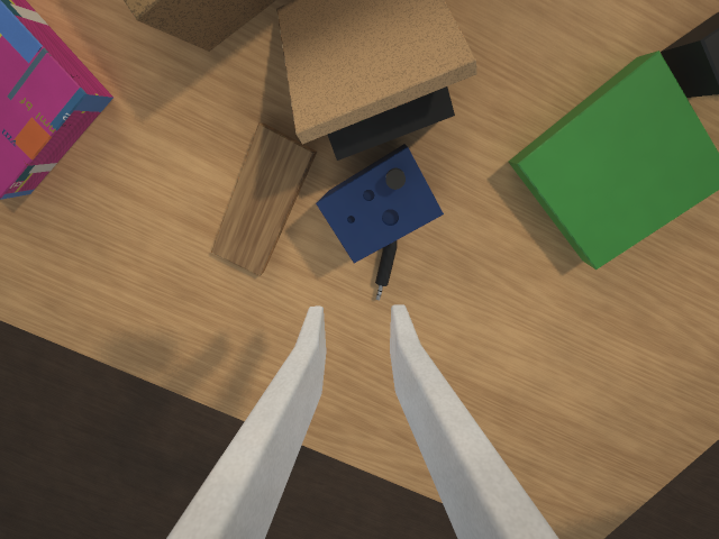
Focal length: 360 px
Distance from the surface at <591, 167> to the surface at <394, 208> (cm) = 12.4
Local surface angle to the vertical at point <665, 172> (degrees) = 90
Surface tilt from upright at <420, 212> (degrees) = 90
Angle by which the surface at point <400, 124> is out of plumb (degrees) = 90
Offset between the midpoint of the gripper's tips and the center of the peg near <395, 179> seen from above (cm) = 4.2
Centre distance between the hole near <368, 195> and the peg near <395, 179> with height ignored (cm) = 1.8
